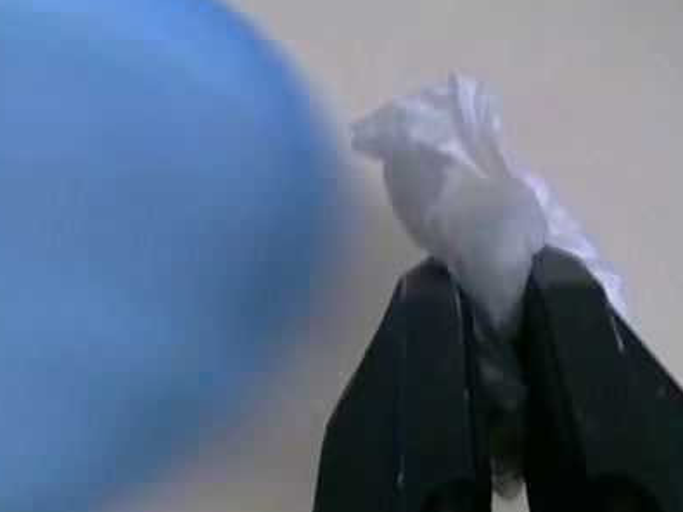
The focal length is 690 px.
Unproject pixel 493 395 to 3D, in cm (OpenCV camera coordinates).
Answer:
(1.7, 1.5, 7.4)

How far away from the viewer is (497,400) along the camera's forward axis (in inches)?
2.89

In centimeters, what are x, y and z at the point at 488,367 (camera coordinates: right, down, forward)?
(1.6, 1.2, 7.5)

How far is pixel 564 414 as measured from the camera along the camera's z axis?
6.2 centimetres

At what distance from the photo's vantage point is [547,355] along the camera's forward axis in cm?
6.6

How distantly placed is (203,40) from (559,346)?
0.617 ft

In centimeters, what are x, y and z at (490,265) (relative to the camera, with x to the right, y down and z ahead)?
(1.7, 0.1, 7.8)

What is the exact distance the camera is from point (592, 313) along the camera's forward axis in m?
0.070

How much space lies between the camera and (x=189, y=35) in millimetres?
224

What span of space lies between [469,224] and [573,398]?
0.027m

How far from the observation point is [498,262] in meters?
0.078

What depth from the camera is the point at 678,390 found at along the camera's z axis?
0.064 meters

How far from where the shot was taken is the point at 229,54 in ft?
0.735

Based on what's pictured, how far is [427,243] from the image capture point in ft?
0.288
